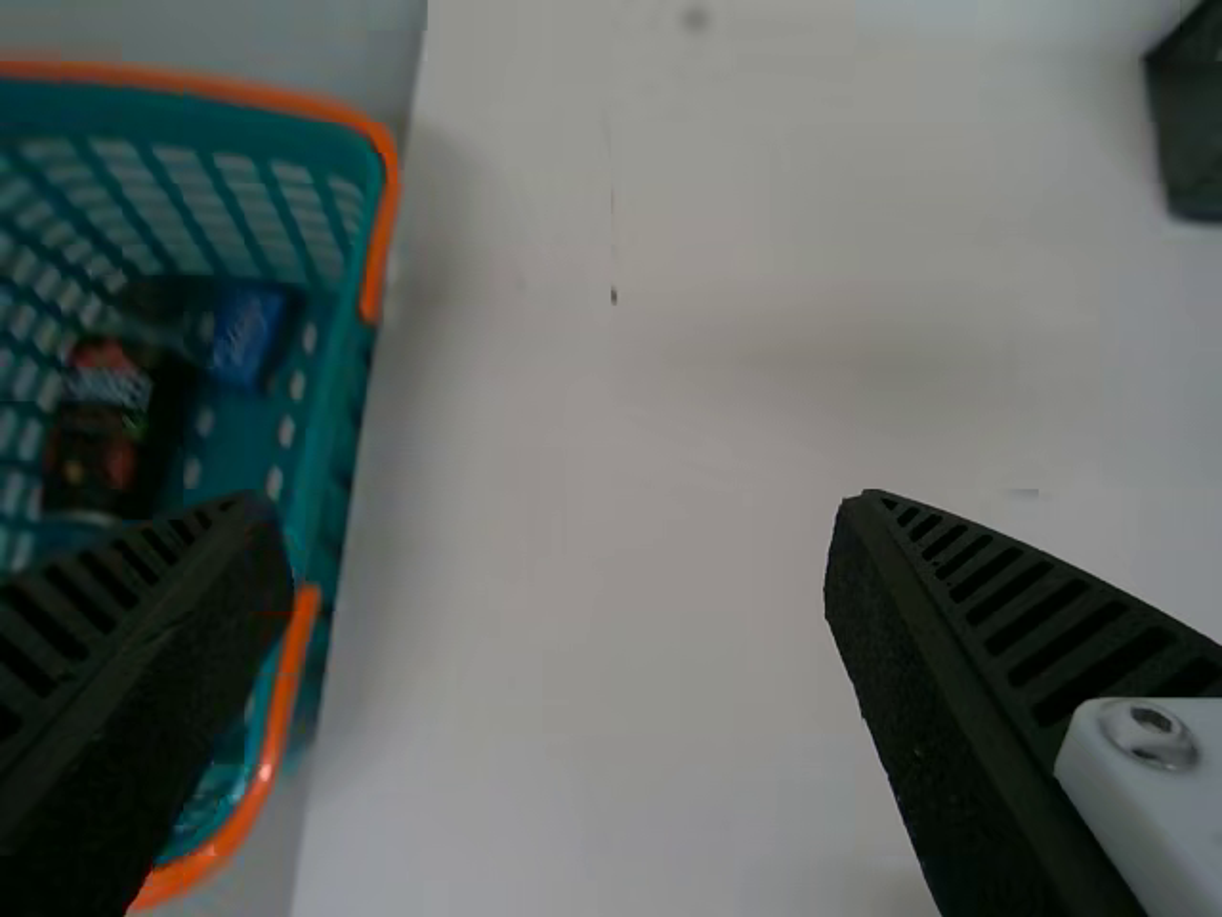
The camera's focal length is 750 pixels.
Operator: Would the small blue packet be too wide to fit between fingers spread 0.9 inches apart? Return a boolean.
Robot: True
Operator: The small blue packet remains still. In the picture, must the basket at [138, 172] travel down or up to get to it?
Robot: Down
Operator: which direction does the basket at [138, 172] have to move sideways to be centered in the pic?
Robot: Right
